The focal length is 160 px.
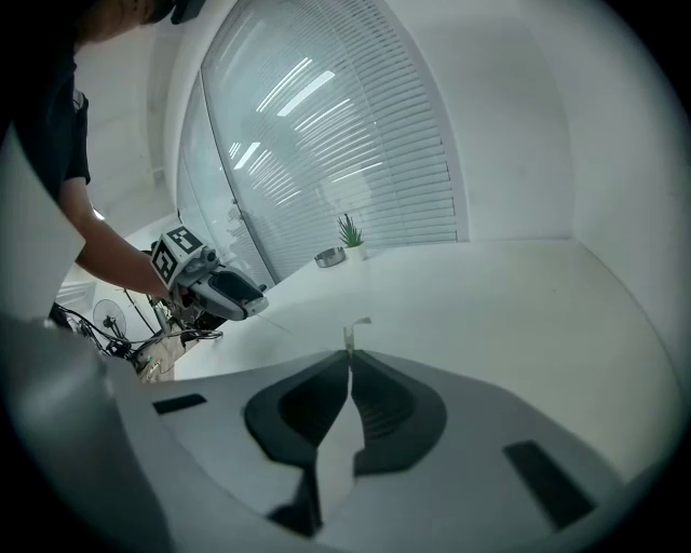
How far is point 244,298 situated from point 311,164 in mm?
484

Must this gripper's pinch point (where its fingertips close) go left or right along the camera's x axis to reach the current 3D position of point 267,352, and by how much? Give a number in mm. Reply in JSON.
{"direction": "left", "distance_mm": 134}

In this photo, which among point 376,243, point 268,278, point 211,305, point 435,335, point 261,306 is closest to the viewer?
point 435,335

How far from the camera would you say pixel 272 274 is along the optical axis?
1021 millimetres

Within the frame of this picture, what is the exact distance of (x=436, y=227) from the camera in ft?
1.352

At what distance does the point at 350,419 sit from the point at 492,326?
0.605 feet

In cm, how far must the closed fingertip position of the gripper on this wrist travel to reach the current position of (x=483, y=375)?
14.0

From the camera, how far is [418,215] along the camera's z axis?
1.395 ft

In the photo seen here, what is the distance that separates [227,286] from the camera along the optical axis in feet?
0.893

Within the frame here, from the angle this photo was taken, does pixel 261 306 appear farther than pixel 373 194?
No

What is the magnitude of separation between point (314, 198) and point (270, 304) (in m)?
0.402

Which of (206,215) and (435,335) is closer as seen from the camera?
(435,335)

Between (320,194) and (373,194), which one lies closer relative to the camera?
(373,194)

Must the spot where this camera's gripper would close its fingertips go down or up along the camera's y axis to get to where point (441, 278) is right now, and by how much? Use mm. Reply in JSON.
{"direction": "up", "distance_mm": 41}

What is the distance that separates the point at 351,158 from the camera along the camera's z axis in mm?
431

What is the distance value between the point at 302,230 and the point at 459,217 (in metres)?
0.586

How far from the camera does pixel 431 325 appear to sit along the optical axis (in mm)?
190

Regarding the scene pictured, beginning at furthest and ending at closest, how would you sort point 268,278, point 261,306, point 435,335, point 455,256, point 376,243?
1. point 268,278
2. point 376,243
3. point 455,256
4. point 261,306
5. point 435,335

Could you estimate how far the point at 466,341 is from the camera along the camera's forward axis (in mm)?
149

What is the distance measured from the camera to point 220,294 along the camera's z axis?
0.218 meters

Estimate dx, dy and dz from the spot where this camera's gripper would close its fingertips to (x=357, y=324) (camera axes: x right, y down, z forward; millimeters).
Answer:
(21, 28, 134)

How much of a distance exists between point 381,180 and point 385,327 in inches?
15.76

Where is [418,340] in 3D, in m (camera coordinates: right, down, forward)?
(0.083, 0.084, 0.178)

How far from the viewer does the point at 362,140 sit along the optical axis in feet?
1.276

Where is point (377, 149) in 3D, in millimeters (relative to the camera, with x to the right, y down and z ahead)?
(78, -336, 385)

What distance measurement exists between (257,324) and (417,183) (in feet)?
1.755

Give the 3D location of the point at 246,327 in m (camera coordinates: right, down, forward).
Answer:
(-0.248, 0.138, 0.345)
